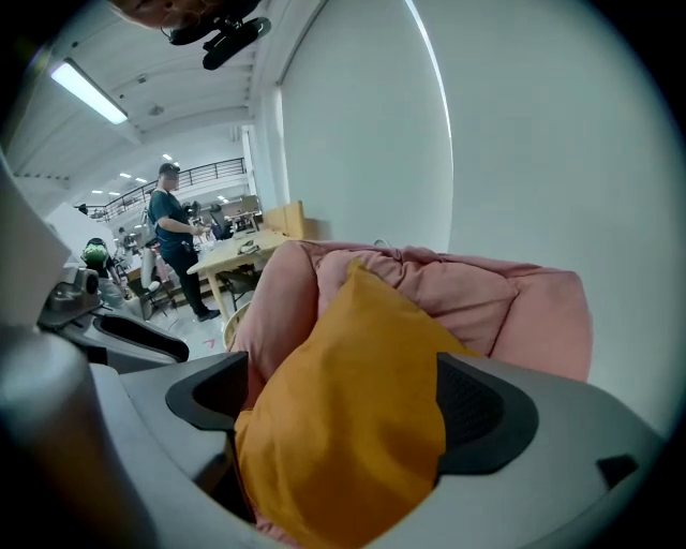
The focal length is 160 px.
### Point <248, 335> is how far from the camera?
312 millimetres

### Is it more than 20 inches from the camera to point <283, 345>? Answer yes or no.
No

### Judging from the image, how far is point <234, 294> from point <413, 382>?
1579 millimetres

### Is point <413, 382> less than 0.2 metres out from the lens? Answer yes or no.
Yes

